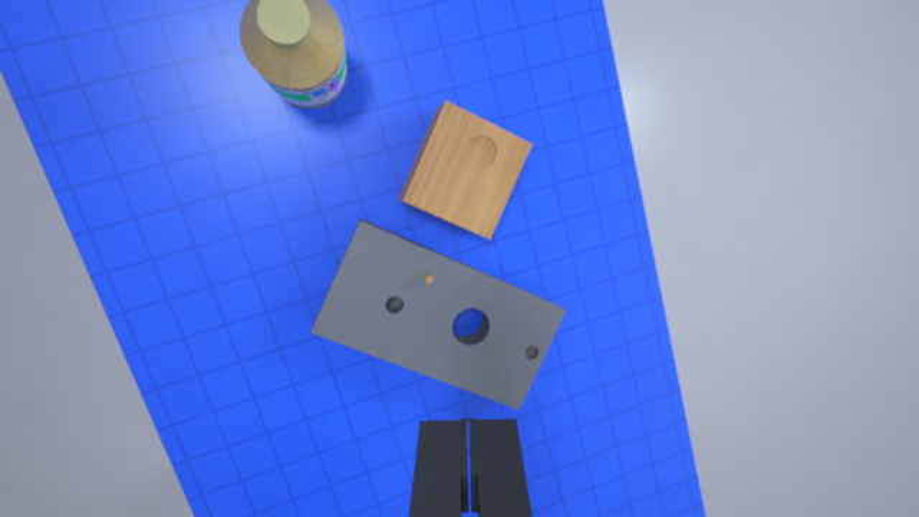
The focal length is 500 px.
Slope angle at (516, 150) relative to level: 0°
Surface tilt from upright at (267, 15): 90°
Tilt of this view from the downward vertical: 14°
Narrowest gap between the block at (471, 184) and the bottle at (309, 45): 3.2 inches
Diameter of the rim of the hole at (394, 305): 0.6 inches
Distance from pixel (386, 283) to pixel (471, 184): 4.4 inches
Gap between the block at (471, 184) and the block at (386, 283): 1.1 inches
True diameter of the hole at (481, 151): 1.0 inches
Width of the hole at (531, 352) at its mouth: 0.5 inches
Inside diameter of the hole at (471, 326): 1.4 inches
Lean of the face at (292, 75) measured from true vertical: 37°
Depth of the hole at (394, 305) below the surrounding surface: 0.9 inches
